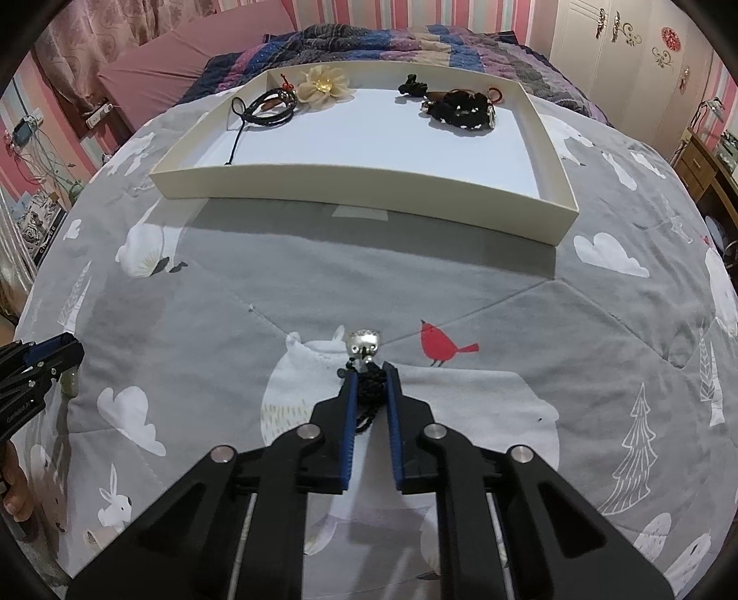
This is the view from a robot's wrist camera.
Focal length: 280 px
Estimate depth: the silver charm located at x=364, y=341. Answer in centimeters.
13.6 cm.
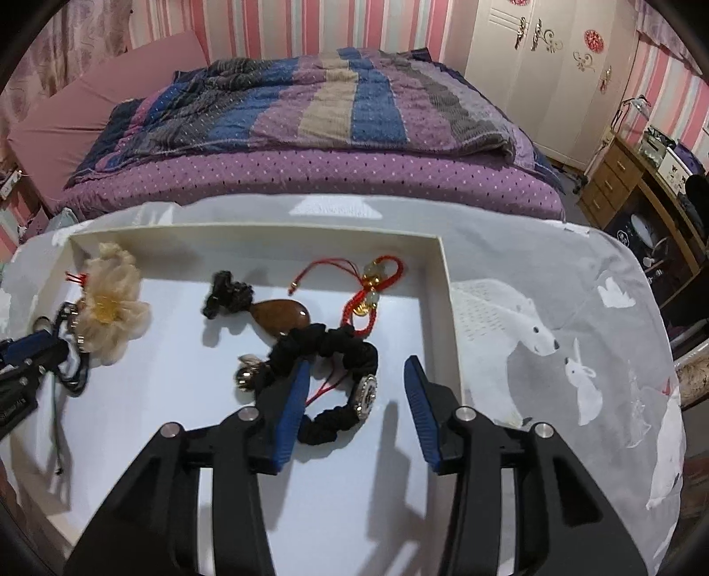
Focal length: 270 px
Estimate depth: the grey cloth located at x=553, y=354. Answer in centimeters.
15.0 cm.
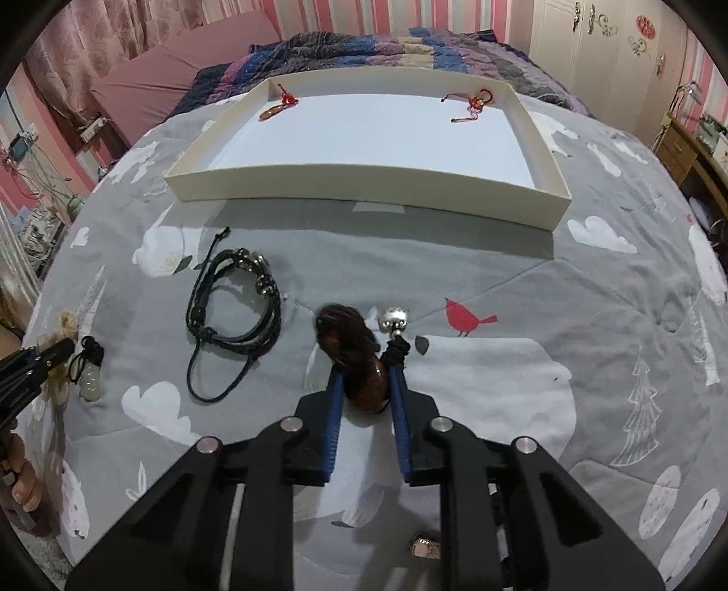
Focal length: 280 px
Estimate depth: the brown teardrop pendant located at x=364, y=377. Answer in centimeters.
11.1 cm.
